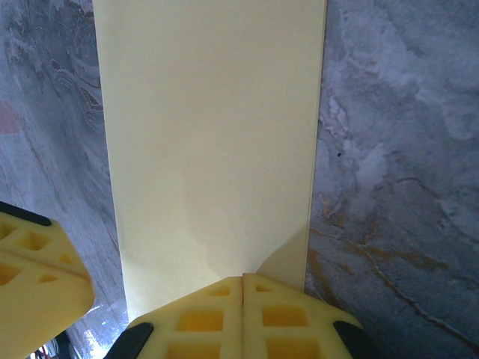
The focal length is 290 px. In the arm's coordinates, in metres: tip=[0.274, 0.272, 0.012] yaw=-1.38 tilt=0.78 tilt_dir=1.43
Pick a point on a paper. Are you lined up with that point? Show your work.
Paper: at (210, 82)
Where the gripper would land if lowered vertically: (248, 287)
Offset right in the picture ≈ -0.012 m
Offset up in the picture ≈ 0.064 m
Picture right, in the arm's axes = (cos(yaw), sin(yaw)) = (cos(-1.38), sin(-1.38)) = (0.190, -0.982)
Picture up, in the arm's axes = (-sin(yaw), cos(yaw)) = (0.982, 0.190)
Move = offset right · picture right + offset up · picture up = -0.012 · (0.190, -0.982) + 0.064 · (0.982, 0.190) = (0.061, 0.024) m
New position = tip + move = (0.274, 0.272) + (0.061, 0.024) = (0.335, 0.296) m
Distance to move = √(0.061² + 0.024²) = 0.066 m
Lined up (within 0.02 m)? 0.066 ≥ 0.02, so no
